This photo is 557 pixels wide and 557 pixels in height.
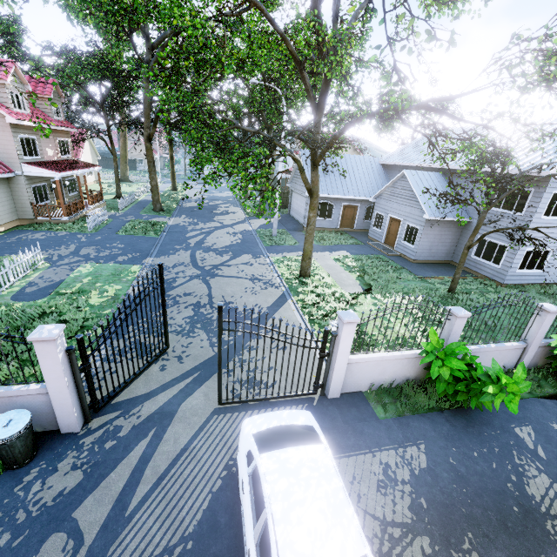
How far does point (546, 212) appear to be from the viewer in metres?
14.4

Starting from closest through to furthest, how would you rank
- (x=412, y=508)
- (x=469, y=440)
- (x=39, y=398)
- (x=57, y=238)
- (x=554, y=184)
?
(x=412, y=508) → (x=39, y=398) → (x=469, y=440) → (x=554, y=184) → (x=57, y=238)

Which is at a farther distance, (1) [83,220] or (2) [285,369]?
(1) [83,220]

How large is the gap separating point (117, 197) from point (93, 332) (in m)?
25.8

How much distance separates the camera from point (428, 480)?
229 inches

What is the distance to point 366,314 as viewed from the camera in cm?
1162

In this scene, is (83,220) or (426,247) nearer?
(426,247)

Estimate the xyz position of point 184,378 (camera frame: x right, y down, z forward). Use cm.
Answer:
(-263, 280, 782)

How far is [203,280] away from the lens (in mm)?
13742

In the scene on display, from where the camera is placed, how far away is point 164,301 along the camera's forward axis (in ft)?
26.7

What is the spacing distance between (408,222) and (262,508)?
60.9ft

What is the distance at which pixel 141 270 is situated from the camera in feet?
46.4

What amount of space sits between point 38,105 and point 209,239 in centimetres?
1621

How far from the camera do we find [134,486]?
17.2ft

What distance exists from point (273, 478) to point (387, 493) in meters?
2.86

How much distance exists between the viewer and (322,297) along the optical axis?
13.0m

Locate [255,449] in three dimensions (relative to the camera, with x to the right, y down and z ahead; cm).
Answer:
(-40, 294, 478)

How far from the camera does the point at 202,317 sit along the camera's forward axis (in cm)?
1073

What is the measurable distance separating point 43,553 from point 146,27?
1173 inches

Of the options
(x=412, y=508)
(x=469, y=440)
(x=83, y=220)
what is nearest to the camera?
(x=412, y=508)

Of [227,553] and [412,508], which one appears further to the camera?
[412,508]

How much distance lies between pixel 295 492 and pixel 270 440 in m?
1.21

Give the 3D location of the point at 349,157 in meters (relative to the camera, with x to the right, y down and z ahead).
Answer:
(6.52, -11.08, 25.59)
